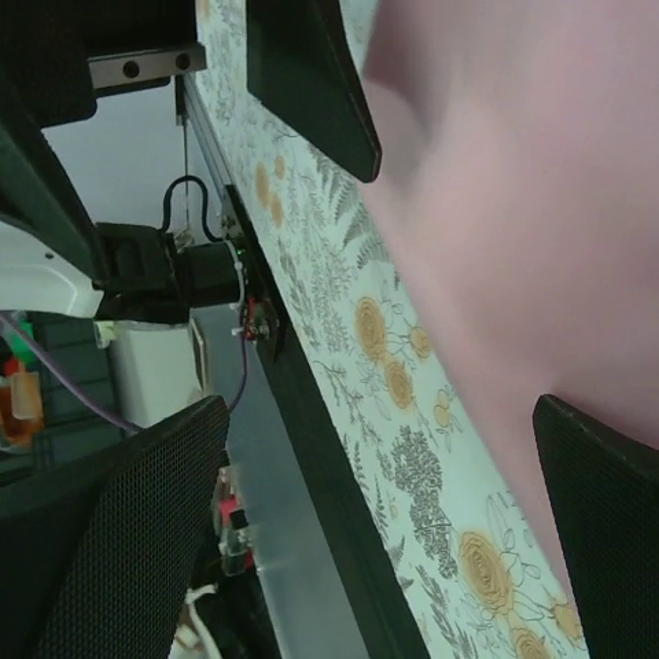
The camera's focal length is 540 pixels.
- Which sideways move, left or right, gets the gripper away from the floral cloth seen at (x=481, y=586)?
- Left
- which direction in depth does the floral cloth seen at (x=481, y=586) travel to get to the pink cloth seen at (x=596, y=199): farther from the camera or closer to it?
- Closer
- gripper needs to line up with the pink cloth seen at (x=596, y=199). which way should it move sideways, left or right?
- Right
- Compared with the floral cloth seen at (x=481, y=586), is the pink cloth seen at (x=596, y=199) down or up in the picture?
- Up
